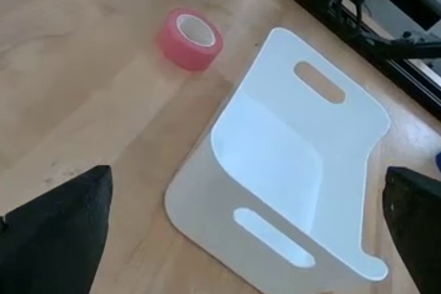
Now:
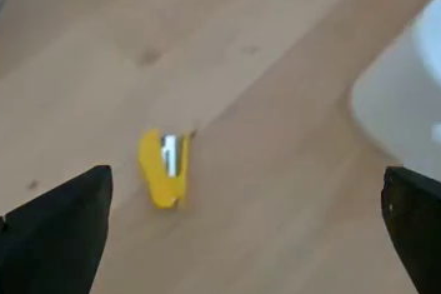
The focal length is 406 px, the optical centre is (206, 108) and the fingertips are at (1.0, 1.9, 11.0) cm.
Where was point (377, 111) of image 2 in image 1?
[186, 210]
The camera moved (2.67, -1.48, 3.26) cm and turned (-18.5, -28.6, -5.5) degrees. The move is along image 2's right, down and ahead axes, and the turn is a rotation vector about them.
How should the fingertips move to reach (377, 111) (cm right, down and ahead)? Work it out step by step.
Same point in image 1: (186, 210)
Lens distortion: small
With the camera's turn undone = (186, 210) rotated by (18.5, 28.6, 5.5) degrees = (397, 86)
Parallax in y = 86 - 111 = -25 px
Pixels from centre = 86 - 108 = -22 px
Depth = (focal length * move down - pixels from centre * move ahead) / parallax = (406 * (-1.48) - (-22) * 3.26) / (-25) = (-600.88 - (-71.72)) / (-25) = -529.16 / (-25) = 21.2 cm
Right of the camera = (x - centre x) * depth / focal length = (377 - 206) * 21.2 / 406 = 8.9 cm
Down from the camera = (y - centre y) * depth / focal length = (111 - 108) * 21.2 / 406 = 0.2 cm
Offset = (right, down, depth) - fingertips = (8.9, 0.2, 21.2) - (1.0, 1.9, 11.0) = (7.9, -1.7, 10.2) cm
Between the fingers? no
